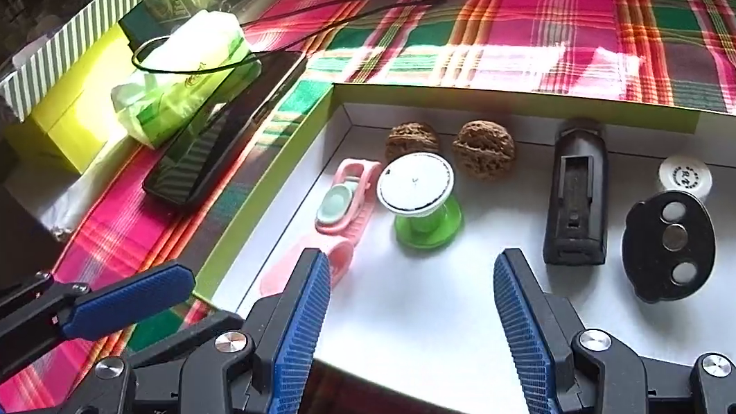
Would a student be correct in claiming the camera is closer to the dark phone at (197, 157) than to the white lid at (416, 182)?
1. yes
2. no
2
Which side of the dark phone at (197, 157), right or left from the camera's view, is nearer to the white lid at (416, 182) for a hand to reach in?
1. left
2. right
2
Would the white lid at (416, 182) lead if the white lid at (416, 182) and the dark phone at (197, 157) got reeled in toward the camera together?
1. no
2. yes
2
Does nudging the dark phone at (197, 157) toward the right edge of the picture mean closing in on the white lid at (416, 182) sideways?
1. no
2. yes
2
